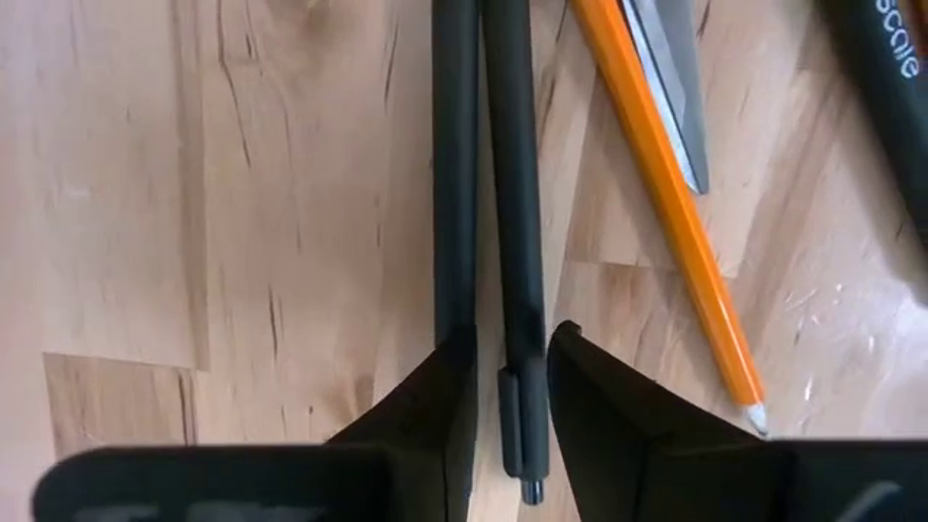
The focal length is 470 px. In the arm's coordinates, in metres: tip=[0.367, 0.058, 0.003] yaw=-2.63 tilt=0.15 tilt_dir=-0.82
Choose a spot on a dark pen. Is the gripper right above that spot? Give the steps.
Dark pen: pixel (515, 218)
Spot straight below the gripper: (517, 340)
Gap right in the image ≈ -0.001 m
Gap up in the image ≈ 0.029 m
Image right, in the arm's axes = (cos(yaw), sin(yaw)) = (cos(-2.63), sin(-2.63)) = (-0.872, -0.490)
Image up, in the arm's axes = (-sin(yaw), cos(yaw)) = (0.490, -0.872)
Move = gap right × image right + gap up × image up = -0.001 × (-0.872, -0.490) + 0.029 × (0.490, -0.872) = (0.015, -0.025) m
Goal = tip + move = (0.367, 0.058) + (0.015, -0.025) = (0.382, 0.033) m
Length of the move = √(0.015² + (-0.025)²) = 0.029 m
Lined up (within 0.02 m)? 0.029 ≥ 0.02, so no
